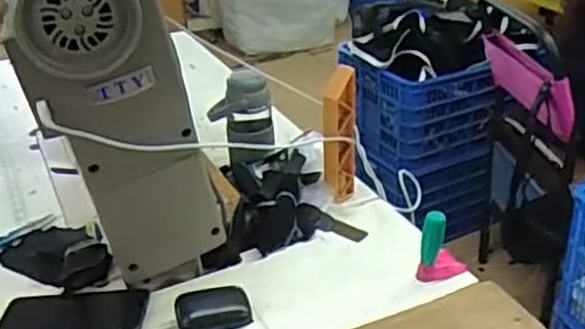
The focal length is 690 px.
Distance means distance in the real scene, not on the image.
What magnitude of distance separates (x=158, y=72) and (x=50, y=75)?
11.7cm

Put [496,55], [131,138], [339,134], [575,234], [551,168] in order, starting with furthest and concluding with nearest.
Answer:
[496,55]
[551,168]
[575,234]
[339,134]
[131,138]

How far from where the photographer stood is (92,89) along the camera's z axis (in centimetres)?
72.6

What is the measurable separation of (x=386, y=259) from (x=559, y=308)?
951 mm

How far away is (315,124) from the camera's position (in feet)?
4.170

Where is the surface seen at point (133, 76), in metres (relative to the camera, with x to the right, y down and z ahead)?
(-0.169, -0.094, 0.748)

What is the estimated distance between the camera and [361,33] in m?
2.568

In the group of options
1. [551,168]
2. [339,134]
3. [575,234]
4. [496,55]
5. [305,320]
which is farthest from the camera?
[496,55]

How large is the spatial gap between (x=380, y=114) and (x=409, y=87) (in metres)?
0.170

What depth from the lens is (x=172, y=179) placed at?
2.752 ft

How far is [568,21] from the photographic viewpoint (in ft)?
6.015

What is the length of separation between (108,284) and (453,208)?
72.80 inches

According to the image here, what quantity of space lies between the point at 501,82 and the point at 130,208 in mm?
1658

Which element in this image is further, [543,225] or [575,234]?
[543,225]

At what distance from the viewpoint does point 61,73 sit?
702 millimetres

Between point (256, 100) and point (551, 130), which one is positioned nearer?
point (256, 100)

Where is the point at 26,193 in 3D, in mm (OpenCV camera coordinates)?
(-441, 47, 1190)

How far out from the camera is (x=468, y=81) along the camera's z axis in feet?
7.604

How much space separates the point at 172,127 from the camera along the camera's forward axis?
794mm

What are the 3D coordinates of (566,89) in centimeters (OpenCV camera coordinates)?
(66.6, -18.1, 163.8)

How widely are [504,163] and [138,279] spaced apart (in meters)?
1.257

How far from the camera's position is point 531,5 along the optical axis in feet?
8.782
